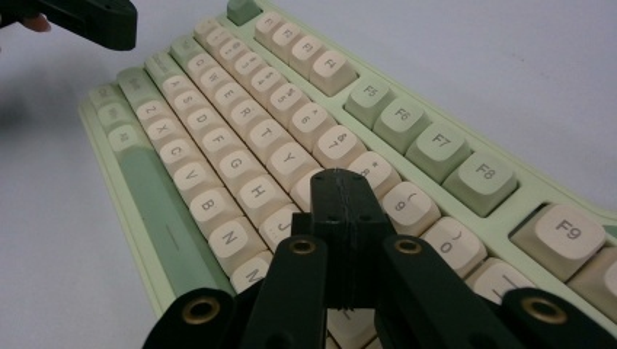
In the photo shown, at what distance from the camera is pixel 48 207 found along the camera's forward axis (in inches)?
7.10

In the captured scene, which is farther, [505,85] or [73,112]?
[73,112]

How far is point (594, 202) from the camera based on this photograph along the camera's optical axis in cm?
13.2

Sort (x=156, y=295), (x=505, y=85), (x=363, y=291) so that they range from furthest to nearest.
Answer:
(x=505, y=85) > (x=156, y=295) > (x=363, y=291)

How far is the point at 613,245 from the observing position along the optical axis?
90 mm

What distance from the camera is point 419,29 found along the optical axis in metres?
0.22

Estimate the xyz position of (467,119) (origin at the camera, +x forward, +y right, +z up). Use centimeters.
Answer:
(16.8, 8.6, 3.0)

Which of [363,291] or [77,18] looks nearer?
[363,291]

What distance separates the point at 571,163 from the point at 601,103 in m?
0.04

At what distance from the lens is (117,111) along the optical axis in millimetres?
176

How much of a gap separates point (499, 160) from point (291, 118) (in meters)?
0.08

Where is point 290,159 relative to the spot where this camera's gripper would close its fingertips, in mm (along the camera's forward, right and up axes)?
(20, -16, 15)

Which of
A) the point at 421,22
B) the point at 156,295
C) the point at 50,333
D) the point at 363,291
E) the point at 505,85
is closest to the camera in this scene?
the point at 363,291

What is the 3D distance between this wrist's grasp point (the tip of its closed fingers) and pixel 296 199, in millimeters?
19

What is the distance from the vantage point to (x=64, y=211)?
0.18 m

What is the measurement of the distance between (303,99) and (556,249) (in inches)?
4.28

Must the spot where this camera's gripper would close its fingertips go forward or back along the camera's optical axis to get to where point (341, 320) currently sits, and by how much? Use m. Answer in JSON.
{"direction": "back", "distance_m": 0.025}

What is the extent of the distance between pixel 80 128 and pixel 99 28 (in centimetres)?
9.1

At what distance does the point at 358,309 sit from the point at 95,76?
10.78 inches

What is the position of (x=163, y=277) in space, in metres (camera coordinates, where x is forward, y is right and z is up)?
(0.121, -0.055, -0.039)

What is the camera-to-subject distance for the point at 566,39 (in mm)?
188

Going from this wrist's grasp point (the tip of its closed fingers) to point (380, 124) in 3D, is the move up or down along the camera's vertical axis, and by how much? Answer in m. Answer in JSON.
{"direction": "up", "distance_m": 0.029}

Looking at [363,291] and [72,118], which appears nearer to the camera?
[363,291]

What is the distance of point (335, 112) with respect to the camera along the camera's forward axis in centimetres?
14.6

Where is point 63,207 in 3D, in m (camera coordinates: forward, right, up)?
(0.179, -0.139, -0.018)

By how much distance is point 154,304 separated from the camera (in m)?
0.12

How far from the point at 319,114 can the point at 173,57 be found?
120mm
